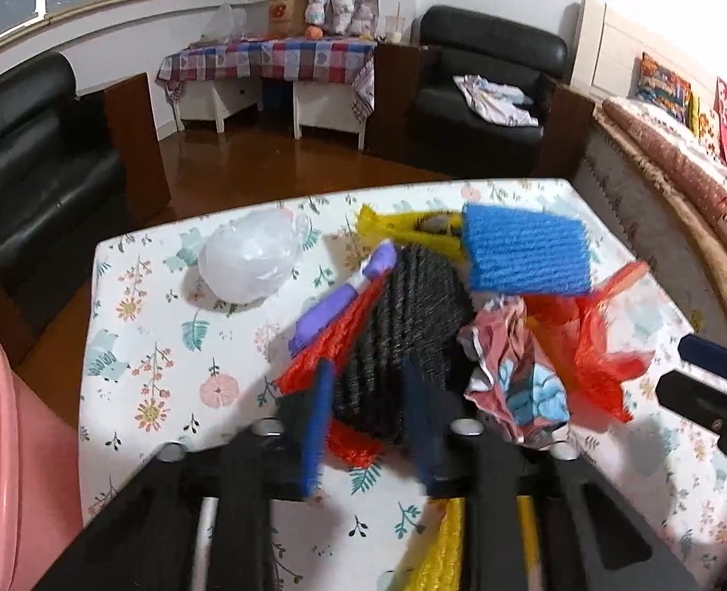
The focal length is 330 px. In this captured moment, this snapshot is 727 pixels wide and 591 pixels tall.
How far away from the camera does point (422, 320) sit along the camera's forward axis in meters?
0.142

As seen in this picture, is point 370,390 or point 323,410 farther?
point 370,390

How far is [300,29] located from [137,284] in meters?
1.767

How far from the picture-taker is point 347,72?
3.856 ft

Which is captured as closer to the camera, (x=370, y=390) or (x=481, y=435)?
(x=481, y=435)

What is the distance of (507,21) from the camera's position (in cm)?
114.6

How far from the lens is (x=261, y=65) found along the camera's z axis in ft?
4.031

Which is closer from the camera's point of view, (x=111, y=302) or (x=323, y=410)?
(x=323, y=410)

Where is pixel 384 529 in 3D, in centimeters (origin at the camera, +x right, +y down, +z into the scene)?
(0.9, 11.0, 12.5)

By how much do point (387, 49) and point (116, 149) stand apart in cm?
105.1

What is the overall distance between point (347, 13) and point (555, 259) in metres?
1.803

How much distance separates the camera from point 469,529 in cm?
4.9

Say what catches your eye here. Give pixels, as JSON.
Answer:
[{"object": "black ribbed foam net", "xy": [397, 324]}]

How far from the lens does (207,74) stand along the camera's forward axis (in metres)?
1.314

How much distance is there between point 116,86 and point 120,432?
3.405ft

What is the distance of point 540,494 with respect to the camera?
6.3 centimetres

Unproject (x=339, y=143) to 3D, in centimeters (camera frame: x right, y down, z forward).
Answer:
(-12.2, -74.9, 150.4)

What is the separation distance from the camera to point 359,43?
107.5cm
